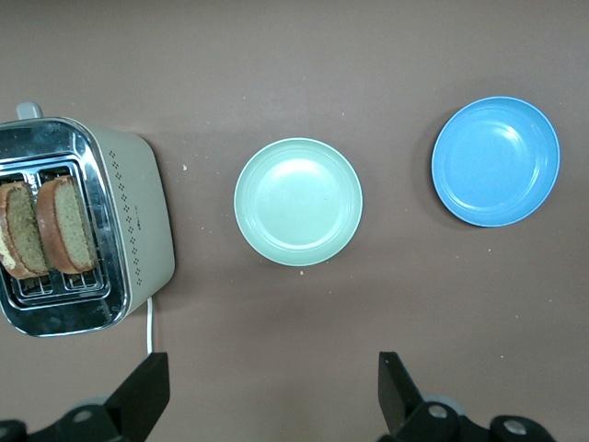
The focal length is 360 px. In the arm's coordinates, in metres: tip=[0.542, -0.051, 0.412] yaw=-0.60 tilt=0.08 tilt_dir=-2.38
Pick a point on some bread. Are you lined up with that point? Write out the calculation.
Bread: pixel (23, 260)
Spot straight below the gripper: (295, 220)
Offset right in the image: about -0.280 m
Offset up in the image: about -0.002 m
Image right, in the arm's axes = (cos(yaw), sin(yaw)) = (cos(-0.60), sin(-0.60)) = (0.825, -0.565)
Image up, in the arm's axes = (-sin(yaw), cos(yaw)) = (0.565, 0.825)
Move = offset right * image right + offset up * image up = -0.280 * (0.825, -0.565) + (-0.002) * (0.565, 0.825) = (-0.232, 0.157) m
Goal = tip + move = (0.542, -0.051) + (-0.232, 0.157) = (0.310, 0.106) m
Distance to move = sqrt((-0.232)^2 + 0.157^2) = 0.280 m
Lined up (within 0.02 m)? 0.280 >= 0.02, so no
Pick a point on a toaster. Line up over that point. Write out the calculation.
Toaster: pixel (111, 163)
Spot straight below the gripper: (295, 220)
Offset right in the image: about -0.210 m
Offset up in the image: about 0.096 m
Image right, in the arm's axes = (cos(yaw), sin(yaw)) = (cos(-0.60), sin(-0.60)) = (0.825, -0.565)
Image up, in the arm's axes = (-sin(yaw), cos(yaw)) = (0.565, 0.825)
Move = offset right * image right + offset up * image up = -0.210 * (0.825, -0.565) + 0.096 * (0.565, 0.825) = (-0.119, 0.198) m
Goal = tip + move = (0.542, -0.051) + (-0.119, 0.198) = (0.423, 0.147) m
Distance to move = sqrt((-0.119)^2 + 0.198^2) = 0.231 m
Lined up already (within 0.02 m)? 0.231 >= 0.02, so no
